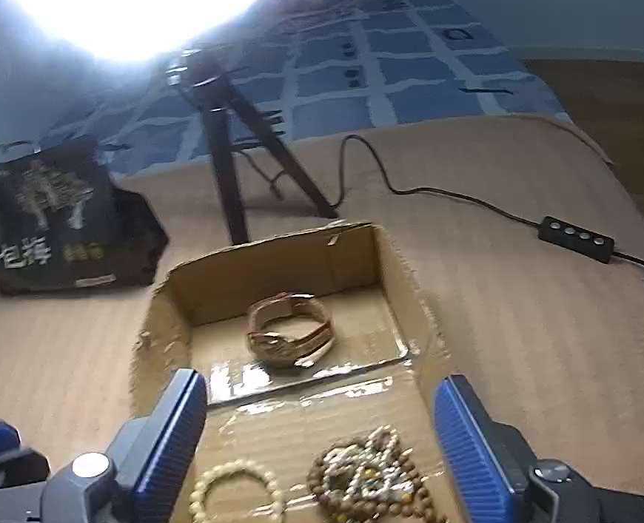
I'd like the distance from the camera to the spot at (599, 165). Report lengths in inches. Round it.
Depth: 17 inches.
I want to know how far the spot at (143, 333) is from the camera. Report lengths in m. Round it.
The camera is 0.28 meters from the spot at (143, 333).
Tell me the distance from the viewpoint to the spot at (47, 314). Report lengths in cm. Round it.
I'd estimate 41 centimeters.
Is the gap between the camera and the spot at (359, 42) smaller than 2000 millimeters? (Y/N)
Y.
